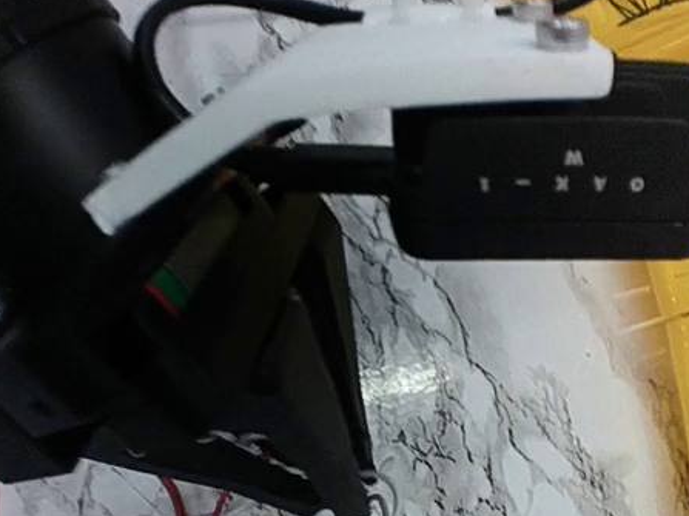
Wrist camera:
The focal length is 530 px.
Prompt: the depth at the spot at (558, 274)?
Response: 22.5 centimetres.

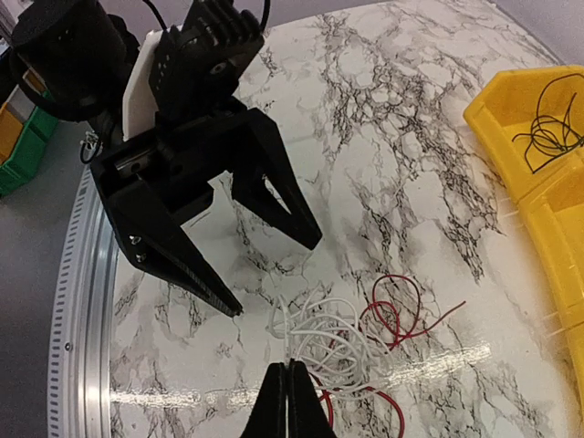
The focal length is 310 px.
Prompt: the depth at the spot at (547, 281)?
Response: 21.4 centimetres.

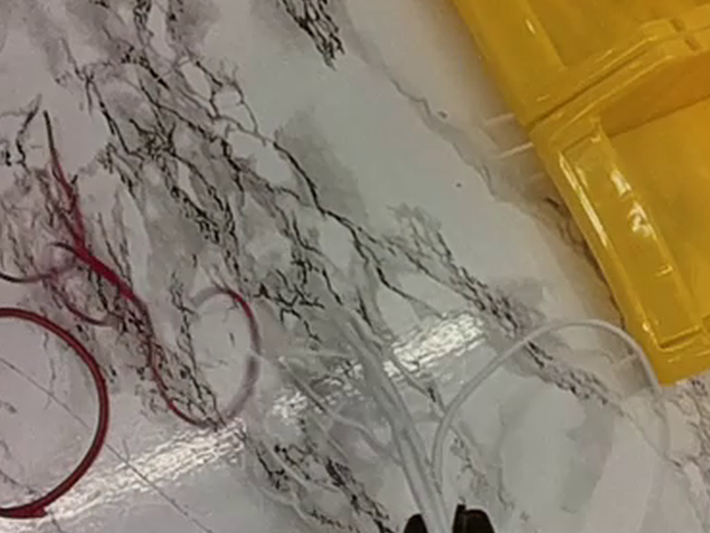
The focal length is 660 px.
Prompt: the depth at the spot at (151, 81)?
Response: 27.3 centimetres.

